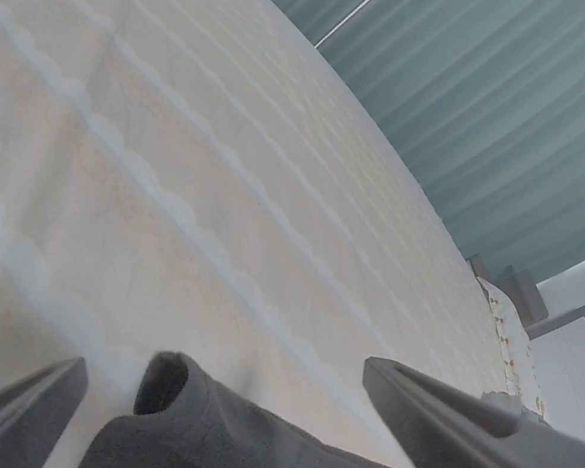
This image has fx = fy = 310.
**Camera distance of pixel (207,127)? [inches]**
8.0 inches.

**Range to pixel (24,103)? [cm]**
9.6 centimetres from the camera.

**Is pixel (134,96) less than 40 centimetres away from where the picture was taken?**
yes

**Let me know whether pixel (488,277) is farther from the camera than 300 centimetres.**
no

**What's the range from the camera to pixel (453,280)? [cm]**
Roughly 75.9 centimetres.

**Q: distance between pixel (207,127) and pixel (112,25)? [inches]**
That's roughly 4.3 inches.

